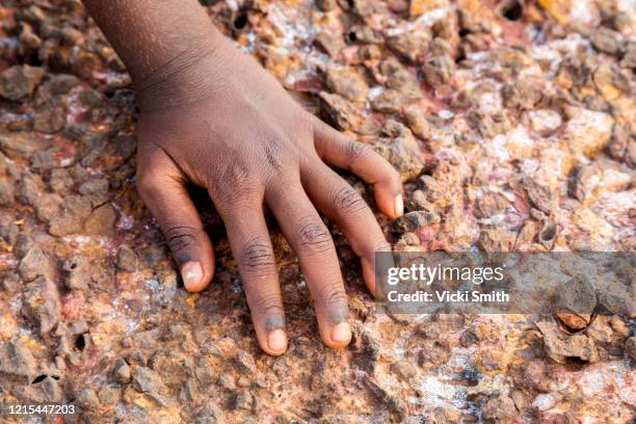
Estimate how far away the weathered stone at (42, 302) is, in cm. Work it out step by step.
Edges: (42, 276), (42, 334)
Actual size ≈ 2.3 cm
Size in the image = 334 − 276 = 58 px
Focal length ≈ 1110 px
Distance = focal length × actual size / size in the image = 1110 × 2.3 / 58 = 44.0 cm
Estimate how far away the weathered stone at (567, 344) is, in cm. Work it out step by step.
Edges: (536, 327), (597, 351)
Actual size ≈ 2.5 cm
Size in the image = √((597 − 536)² + (351 − 327)²) = 66 px
Distance = focal length × actual size / size in the image = 1110 × 2.5 / 66 = 42.0 cm
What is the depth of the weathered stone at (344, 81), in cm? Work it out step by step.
Edges: (325, 73), (369, 91)
Actual size ≈ 2.2 cm
Size in the image = √((369 − 325)² + (91 − 73)²) = 48 px
Distance = focal length × actual size / size in the image = 1110 × 2.2 / 48 = 50.9 cm
